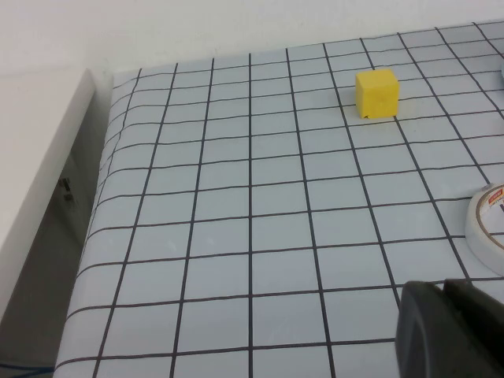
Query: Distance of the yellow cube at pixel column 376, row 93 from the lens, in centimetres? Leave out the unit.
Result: 47.0
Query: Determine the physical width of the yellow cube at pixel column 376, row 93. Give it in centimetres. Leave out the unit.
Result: 4.1
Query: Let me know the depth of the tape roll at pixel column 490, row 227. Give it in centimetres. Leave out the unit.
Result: 35.4
